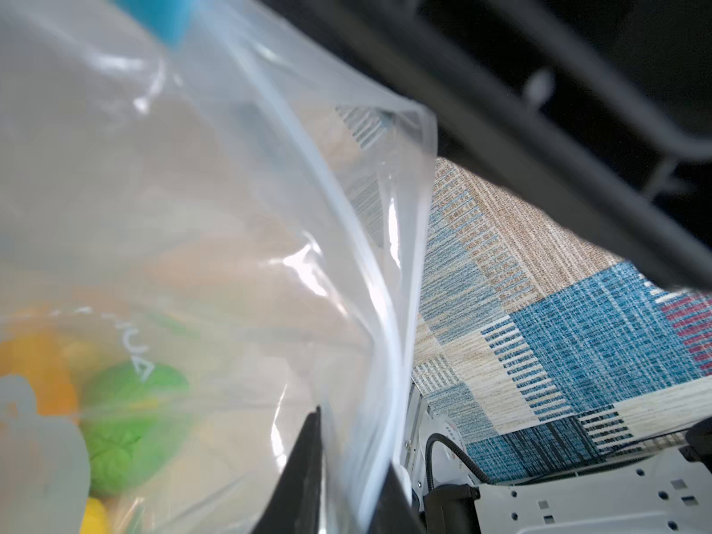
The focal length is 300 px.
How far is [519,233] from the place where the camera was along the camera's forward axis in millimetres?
538

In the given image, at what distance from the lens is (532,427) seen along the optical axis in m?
0.627

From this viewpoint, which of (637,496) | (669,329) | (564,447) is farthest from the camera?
(564,447)

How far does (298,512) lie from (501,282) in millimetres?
586

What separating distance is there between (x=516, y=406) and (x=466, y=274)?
273 millimetres

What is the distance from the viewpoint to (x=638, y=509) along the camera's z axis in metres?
0.274

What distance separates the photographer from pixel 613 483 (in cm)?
29.0

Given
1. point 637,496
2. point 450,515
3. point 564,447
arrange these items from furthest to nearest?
point 564,447
point 450,515
point 637,496

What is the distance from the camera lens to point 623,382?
21.54 inches

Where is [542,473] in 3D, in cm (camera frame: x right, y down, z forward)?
(37.8, 39.3, 64.5)

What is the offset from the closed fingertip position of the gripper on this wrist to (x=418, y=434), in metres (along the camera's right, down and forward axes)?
(0.125, 0.257, 0.507)

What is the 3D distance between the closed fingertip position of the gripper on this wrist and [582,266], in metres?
0.573

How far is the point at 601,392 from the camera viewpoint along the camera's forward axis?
56.4cm

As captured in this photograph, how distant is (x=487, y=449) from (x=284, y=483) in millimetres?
756

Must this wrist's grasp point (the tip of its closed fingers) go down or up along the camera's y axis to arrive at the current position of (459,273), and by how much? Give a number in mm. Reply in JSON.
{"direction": "up", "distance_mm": 39}

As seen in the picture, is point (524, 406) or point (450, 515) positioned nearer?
point (450, 515)

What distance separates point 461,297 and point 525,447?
1.059 feet

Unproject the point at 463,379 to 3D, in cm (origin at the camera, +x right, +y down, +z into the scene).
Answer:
(22.4, 22.0, 65.1)

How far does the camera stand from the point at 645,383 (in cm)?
53.6

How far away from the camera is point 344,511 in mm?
69

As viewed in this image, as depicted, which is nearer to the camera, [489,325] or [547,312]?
[547,312]

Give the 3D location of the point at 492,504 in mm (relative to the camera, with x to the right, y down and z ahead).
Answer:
(141, 231, 327)

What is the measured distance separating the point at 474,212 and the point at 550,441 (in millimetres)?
453

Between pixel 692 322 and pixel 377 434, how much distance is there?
0.652m

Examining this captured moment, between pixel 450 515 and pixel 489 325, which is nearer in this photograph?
pixel 450 515

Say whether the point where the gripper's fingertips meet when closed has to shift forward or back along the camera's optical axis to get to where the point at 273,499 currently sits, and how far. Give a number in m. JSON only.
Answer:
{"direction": "back", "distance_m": 0.037}

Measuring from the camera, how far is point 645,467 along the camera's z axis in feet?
0.933
